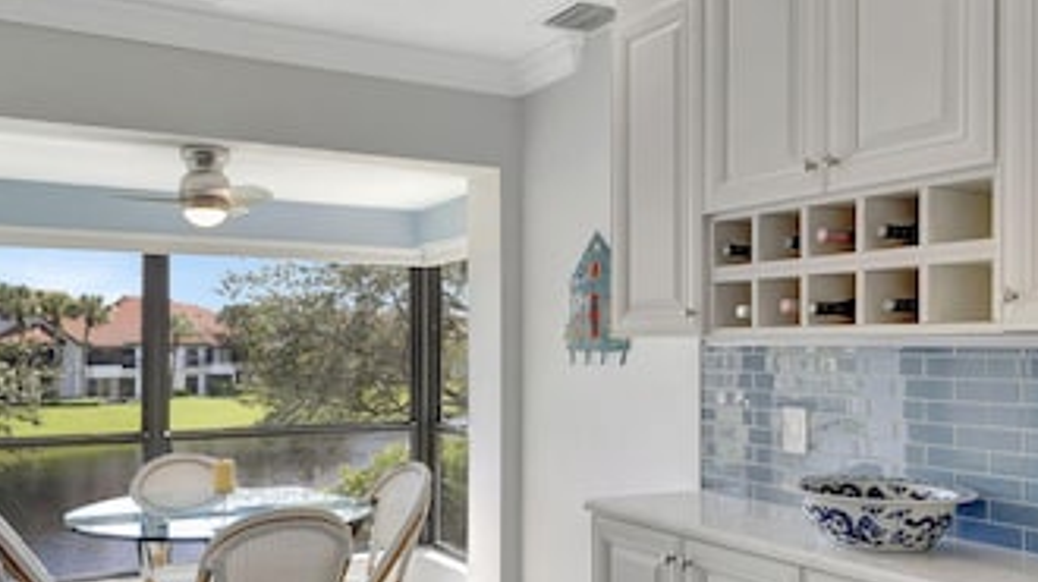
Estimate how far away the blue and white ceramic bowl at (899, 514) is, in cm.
221.5
